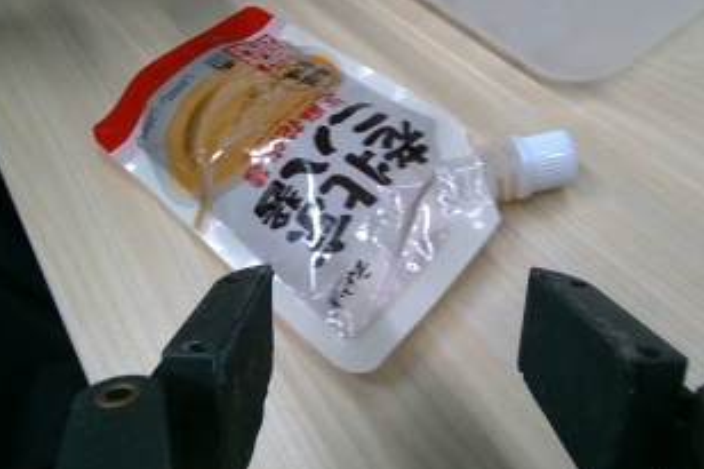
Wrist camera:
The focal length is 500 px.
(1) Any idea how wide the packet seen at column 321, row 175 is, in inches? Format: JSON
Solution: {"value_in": 3.5}
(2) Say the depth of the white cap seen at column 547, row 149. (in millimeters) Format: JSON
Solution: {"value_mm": 156}
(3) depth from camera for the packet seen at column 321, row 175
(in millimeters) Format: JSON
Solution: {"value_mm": 158}
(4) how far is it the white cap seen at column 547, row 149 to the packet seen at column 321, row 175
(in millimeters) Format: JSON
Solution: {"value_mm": 72}
